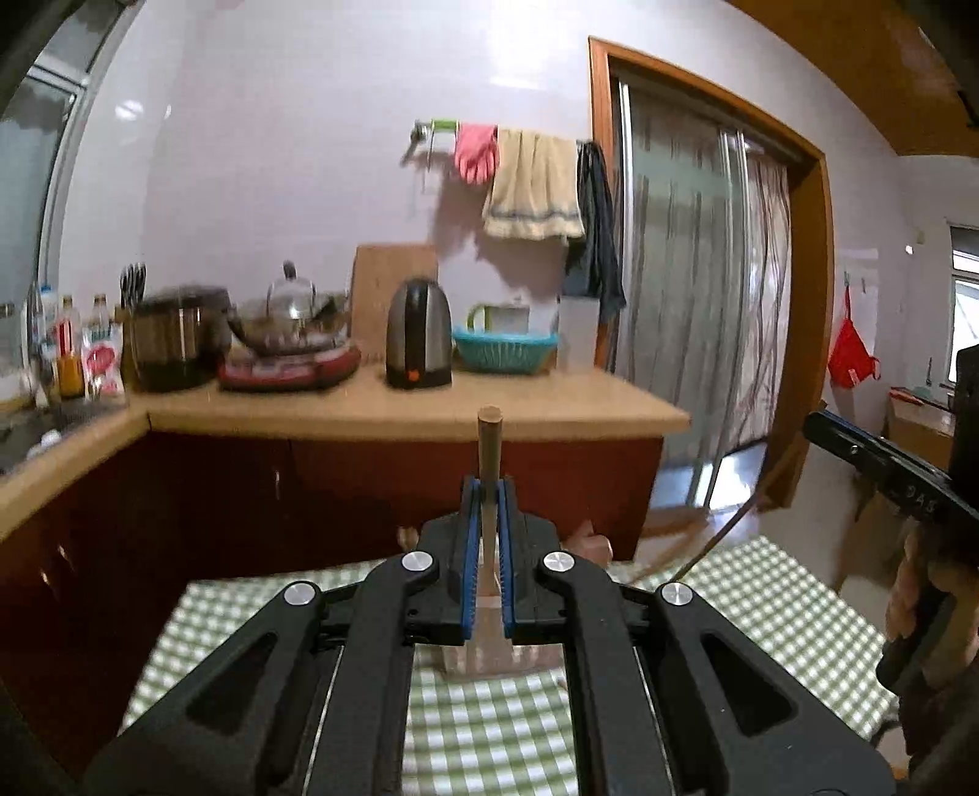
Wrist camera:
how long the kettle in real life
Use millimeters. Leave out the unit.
223
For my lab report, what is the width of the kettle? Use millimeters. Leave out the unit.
137
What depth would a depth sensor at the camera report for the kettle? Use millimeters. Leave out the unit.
729
